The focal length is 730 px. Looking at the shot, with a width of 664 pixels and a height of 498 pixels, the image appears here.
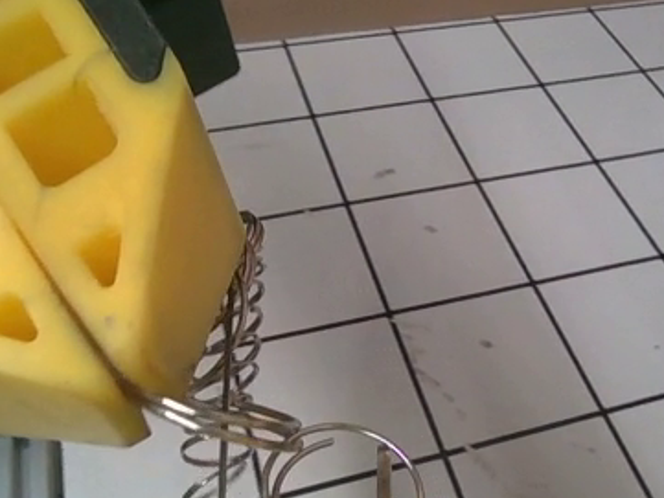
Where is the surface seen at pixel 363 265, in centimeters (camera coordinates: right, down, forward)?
(2.1, 1.1, 48.1)

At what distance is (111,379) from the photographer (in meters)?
0.077

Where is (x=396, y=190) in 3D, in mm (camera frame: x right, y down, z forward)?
(47, -42, 528)

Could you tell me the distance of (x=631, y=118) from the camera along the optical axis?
59.2cm

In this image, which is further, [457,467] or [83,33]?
[457,467]

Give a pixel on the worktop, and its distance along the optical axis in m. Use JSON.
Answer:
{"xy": [563, 307], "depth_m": 0.459}

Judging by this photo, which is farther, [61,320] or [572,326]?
[572,326]

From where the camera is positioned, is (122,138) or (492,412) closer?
(122,138)

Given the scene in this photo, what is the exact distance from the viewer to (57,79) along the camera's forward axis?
0.085m

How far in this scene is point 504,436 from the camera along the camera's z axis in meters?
0.399

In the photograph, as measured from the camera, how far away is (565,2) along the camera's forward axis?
0.772m

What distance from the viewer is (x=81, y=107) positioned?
8.6 centimetres

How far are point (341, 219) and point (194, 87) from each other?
0.355m

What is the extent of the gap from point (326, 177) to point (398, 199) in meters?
0.056

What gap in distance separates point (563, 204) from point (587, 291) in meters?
0.081

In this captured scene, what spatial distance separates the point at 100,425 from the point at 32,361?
0.46 inches

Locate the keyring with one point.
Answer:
[273, 493]

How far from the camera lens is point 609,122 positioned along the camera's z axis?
0.588 metres

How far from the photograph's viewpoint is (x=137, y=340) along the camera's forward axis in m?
0.076
